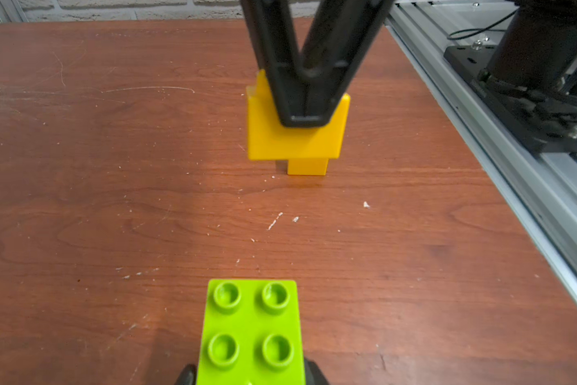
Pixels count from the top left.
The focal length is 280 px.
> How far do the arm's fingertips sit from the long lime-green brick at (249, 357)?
0.011m
